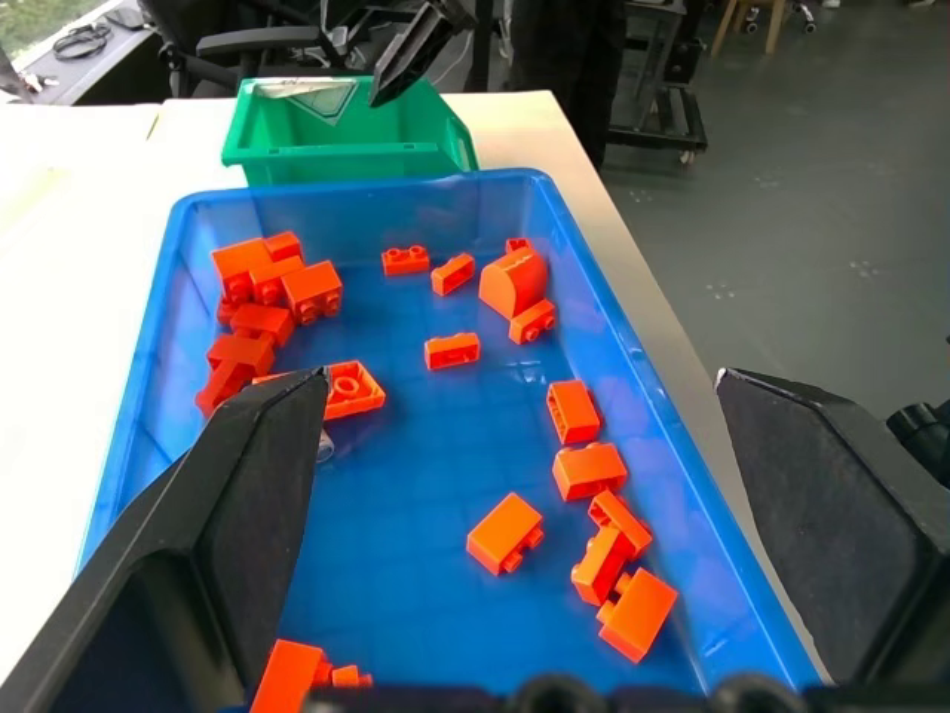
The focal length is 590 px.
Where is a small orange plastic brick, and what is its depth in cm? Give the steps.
Position in the image: (509, 531)
Edge pixels: (480, 562), (533, 509)
Size in the image = √((533 − 480)² + (562 − 509)²) = 75 px
Physical size ≈ 3.2 cm
Depth = focal length × physical size / size in the image = 590 × 3.2 / 75 = 25.2 cm
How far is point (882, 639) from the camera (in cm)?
6.5
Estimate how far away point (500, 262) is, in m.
0.36
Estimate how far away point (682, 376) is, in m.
0.34
